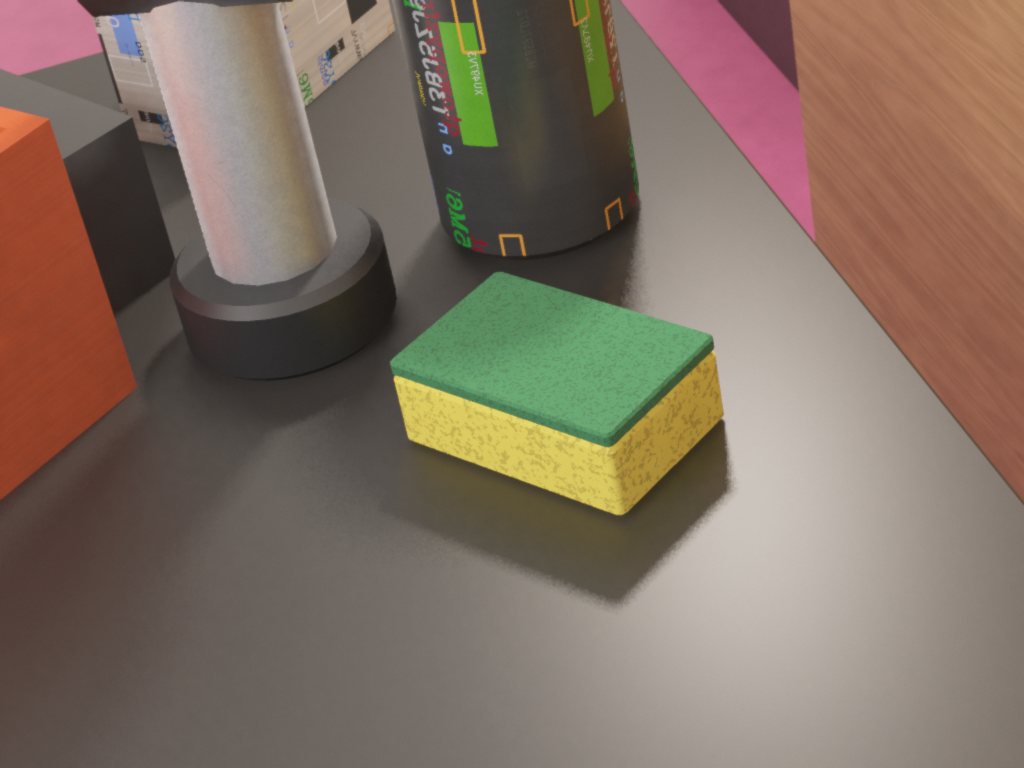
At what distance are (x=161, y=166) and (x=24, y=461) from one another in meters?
0.22

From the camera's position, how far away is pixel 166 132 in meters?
1.03

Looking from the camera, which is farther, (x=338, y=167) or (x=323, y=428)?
(x=338, y=167)

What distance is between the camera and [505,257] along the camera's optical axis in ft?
2.98

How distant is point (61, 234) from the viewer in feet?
2.72

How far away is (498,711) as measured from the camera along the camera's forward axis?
0.70 metres

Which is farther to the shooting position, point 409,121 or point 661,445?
point 409,121

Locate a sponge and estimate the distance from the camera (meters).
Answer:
(560,390), 0.771 meters

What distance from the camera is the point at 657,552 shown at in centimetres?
75.1

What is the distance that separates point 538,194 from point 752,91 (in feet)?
4.80

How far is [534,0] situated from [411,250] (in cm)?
13.5

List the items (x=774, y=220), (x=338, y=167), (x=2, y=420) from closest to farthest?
(x=2, y=420), (x=774, y=220), (x=338, y=167)

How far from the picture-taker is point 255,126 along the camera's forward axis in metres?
0.82

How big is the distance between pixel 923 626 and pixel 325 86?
0.46 meters

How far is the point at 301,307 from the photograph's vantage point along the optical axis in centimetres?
84.8

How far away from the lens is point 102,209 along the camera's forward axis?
2.979 ft

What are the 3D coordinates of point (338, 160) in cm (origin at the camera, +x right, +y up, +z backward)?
(-7.6, 9.8, -99.8)

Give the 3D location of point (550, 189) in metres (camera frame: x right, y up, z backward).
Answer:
(0.015, 0.075, -0.882)
